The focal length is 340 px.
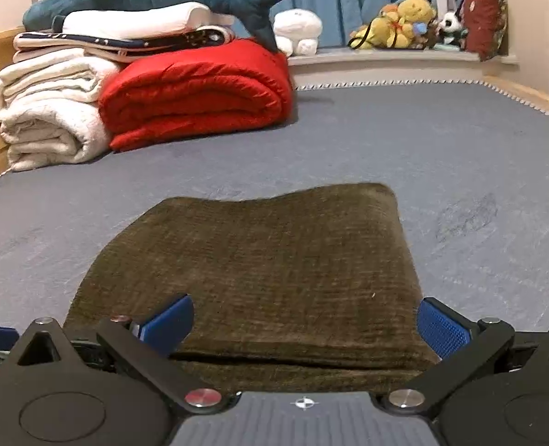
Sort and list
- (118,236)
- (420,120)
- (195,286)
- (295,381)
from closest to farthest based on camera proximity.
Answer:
(295,381), (195,286), (118,236), (420,120)

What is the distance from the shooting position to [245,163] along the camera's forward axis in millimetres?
757

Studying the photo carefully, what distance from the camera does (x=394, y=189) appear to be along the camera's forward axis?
0.547 m

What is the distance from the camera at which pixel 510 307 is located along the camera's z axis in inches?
11.19

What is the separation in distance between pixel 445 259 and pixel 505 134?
0.564 meters

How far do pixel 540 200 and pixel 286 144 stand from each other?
0.582 meters

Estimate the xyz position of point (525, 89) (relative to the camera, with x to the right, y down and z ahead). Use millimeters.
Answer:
(934, -511, 982)

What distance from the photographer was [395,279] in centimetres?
29.1

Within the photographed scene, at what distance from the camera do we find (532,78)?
46.03 inches

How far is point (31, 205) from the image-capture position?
78.7 cm

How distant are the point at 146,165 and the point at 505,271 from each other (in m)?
0.834

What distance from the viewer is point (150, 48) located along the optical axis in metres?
0.979

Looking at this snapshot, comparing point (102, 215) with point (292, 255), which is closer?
point (292, 255)

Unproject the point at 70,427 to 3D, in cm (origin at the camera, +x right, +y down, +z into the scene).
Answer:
(-3.7, 3.5, 4.5)

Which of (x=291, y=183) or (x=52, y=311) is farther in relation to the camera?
(x=291, y=183)

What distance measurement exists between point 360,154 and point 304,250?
423mm

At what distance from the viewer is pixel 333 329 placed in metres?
0.257

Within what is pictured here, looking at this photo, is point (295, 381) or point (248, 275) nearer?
point (295, 381)

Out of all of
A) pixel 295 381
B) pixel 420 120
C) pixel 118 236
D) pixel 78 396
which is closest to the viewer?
pixel 78 396

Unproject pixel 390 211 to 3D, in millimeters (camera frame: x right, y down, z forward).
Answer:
(130, -13, 374)

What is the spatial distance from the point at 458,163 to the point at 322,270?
1.467 ft

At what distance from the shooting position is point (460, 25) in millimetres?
1269

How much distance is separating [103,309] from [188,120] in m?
0.800
